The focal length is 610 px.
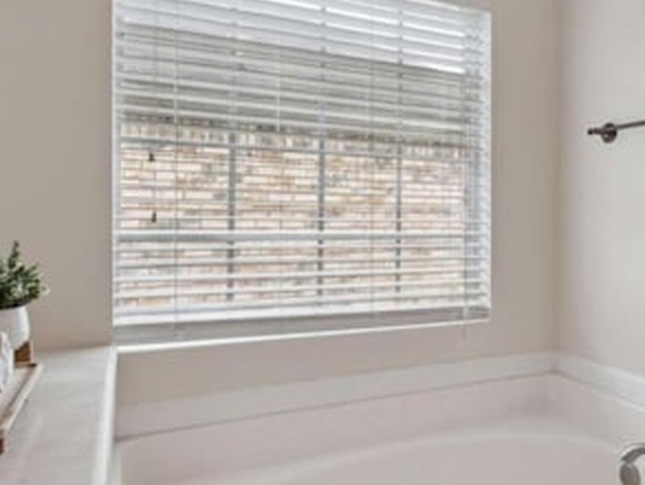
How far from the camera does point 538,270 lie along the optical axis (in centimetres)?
225

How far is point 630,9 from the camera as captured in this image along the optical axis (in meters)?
1.85

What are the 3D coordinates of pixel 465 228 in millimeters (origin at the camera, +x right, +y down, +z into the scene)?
(538, -54, 2197)

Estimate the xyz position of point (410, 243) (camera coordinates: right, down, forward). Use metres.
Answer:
(0.32, 0.00, 2.12)

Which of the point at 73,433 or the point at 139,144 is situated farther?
the point at 139,144

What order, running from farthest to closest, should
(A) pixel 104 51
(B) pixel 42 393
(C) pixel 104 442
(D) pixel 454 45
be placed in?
(D) pixel 454 45 → (A) pixel 104 51 → (B) pixel 42 393 → (C) pixel 104 442

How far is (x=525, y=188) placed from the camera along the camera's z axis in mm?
2220

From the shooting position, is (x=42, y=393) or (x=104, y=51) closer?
(x=42, y=393)

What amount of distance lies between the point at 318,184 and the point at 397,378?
27.7 inches

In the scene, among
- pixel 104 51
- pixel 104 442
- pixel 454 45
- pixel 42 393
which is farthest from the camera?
pixel 454 45

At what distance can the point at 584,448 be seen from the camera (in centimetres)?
189

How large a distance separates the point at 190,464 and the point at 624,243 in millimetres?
1504

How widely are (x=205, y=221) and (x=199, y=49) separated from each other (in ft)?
1.65

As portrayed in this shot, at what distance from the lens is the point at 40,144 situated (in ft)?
5.84

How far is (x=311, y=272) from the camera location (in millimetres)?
2015

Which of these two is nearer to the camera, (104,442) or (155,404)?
(104,442)

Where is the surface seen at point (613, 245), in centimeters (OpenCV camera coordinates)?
(102, 1, 196)

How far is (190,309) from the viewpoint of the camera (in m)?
1.92

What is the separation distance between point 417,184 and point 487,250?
0.37 m

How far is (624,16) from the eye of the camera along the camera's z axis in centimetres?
188

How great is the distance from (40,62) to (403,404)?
144 cm

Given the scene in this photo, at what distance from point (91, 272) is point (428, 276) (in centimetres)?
102

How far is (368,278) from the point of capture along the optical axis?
2.08 metres
